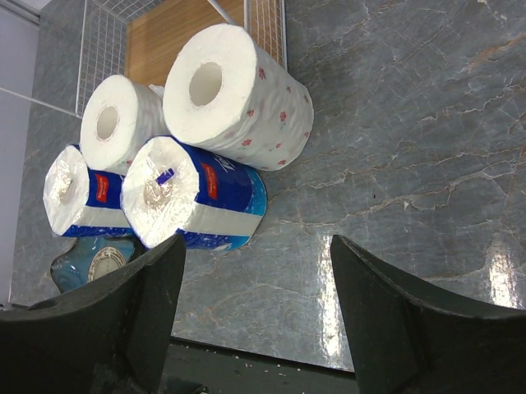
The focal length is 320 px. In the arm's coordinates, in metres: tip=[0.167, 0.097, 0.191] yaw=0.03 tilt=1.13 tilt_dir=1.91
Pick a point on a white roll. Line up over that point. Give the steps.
White roll: at (233, 104)
Spot straight below the gripper: (365, 247)
Gap right in the picture ≈ -0.066 m
Gap up in the picture ≈ 0.113 m
Picture right, in the arm's axes = (cos(yaw), sin(yaw)) = (cos(0.03), sin(0.03)) = (1.000, 0.030)
Picture up, in the arm's axes = (-sin(yaw), cos(yaw)) = (-0.030, 1.000)
Move = gap right × picture right + gap up × picture up = -0.066 × (1.000, 0.030) + 0.113 × (-0.030, 1.000) = (-0.069, 0.111) m
Target = tip + move = (0.167, 0.097) + (-0.069, 0.111) = (0.098, 0.208) m
Length of the move = √((-0.069)² + 0.111²) = 0.131 m
Lined up before moving (within 0.02 m)? 0.131 ≥ 0.02, so no
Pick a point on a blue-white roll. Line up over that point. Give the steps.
Blue-white roll: at (80, 194)
Spot straight below the gripper: (365, 247)
Gap right in the picture ≈ -0.285 m
Gap up in the picture ≈ 0.064 m
Picture right, in the arm's axes = (cos(yaw), sin(yaw)) = (cos(0.03), sin(0.03)) = (1.000, 0.030)
Picture up, in the arm's axes = (-sin(yaw), cos(yaw)) = (-0.030, 1.000)
Move = gap right × picture right + gap up × picture up = -0.285 × (1.000, 0.030) + 0.064 × (-0.030, 1.000) = (-0.287, 0.055) m
Target = tip + move = (0.167, 0.097) + (-0.287, 0.055) = (-0.120, 0.152) m
Length of the move = √((-0.287)² + 0.055²) = 0.292 m
Lined up before moving (within 0.02 m)? 0.292 ≥ 0.02, so no
